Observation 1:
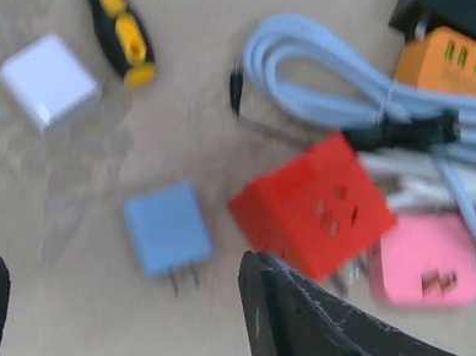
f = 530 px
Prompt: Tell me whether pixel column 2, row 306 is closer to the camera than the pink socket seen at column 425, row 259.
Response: yes

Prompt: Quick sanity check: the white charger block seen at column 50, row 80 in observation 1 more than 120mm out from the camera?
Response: yes

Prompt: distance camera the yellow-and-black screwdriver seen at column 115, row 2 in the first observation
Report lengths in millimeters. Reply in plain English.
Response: The yellow-and-black screwdriver seen at column 115, row 2 in the first observation has a depth from the camera of 303mm.

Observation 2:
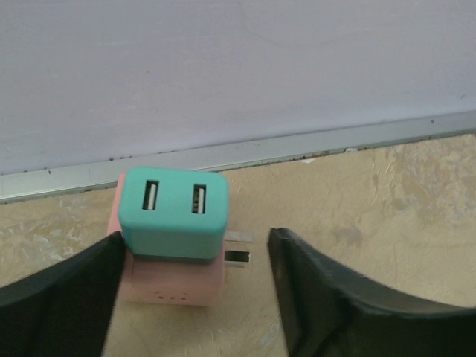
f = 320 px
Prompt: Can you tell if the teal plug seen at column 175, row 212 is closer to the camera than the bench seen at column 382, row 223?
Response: yes

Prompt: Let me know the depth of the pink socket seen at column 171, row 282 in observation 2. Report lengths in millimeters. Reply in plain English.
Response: The camera sees the pink socket seen at column 171, row 282 in observation 2 at a depth of 137mm.

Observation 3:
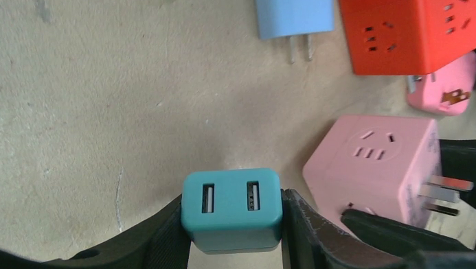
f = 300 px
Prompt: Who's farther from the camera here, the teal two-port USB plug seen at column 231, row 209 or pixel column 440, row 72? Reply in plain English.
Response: Comparing how far the teal two-port USB plug seen at column 231, row 209 and pixel column 440, row 72 are from the camera, the farther is pixel column 440, row 72.

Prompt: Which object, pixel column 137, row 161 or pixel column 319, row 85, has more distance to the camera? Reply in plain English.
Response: Looking at pixel column 137, row 161 and pixel column 319, row 85, the one further back is pixel column 319, row 85.

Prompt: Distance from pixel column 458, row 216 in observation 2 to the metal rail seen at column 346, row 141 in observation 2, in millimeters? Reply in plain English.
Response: The distance of the metal rail seen at column 346, row 141 in observation 2 from pixel column 458, row 216 in observation 2 is about 105mm.

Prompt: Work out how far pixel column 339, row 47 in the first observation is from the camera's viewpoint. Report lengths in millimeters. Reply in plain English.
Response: The distance from the camera to pixel column 339, row 47 in the first observation is 333mm.

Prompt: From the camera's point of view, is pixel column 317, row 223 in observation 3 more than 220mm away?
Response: no

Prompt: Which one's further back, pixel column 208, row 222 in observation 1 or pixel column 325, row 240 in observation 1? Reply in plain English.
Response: Comparing pixel column 208, row 222 in observation 1 with pixel column 325, row 240 in observation 1, the object at greater depth is pixel column 208, row 222 in observation 1.

